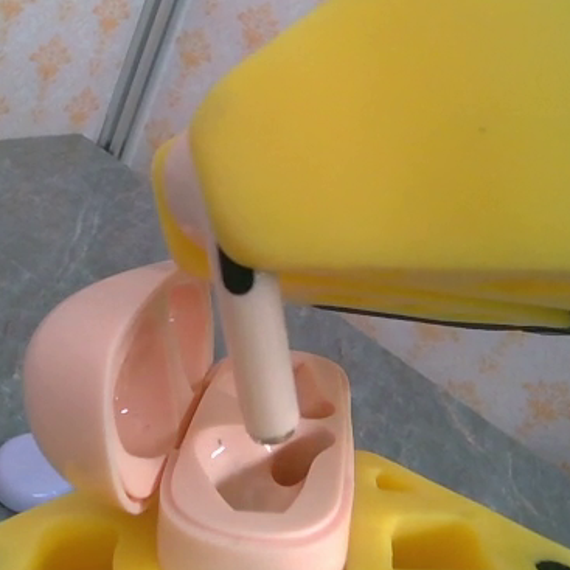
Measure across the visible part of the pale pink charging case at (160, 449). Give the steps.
True span ≈ 3.5 cm
Endpoints: (42, 451), (351, 447)
Apparent span = sqrt((351 - 42)^2 + (451 - 447)^2) = 309 px
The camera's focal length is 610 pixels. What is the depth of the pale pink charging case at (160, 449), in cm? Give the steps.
Depth = focal length * true span / apparent span = 610 * 3.5 / 309 = 6.9 cm
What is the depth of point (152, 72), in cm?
78.7
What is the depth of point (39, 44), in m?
0.663
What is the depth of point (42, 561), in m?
0.064
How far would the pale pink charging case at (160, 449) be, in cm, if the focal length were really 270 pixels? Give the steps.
Depth = focal length * true span / apparent span = 270 * 3.5 / 309 = 3.1 cm
